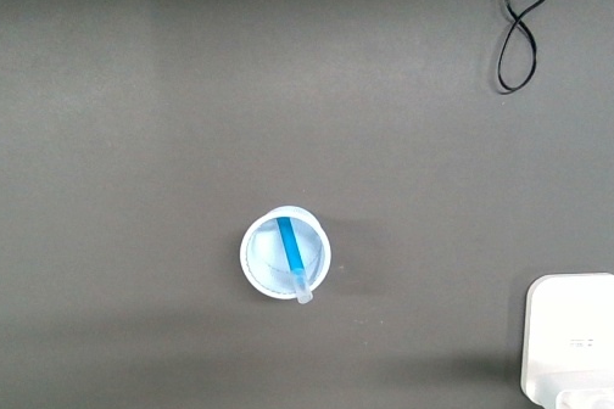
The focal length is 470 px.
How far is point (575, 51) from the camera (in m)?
0.515
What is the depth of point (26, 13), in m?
0.519
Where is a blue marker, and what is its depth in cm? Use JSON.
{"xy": [303, 295], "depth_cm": 48.4}
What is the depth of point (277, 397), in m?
0.618
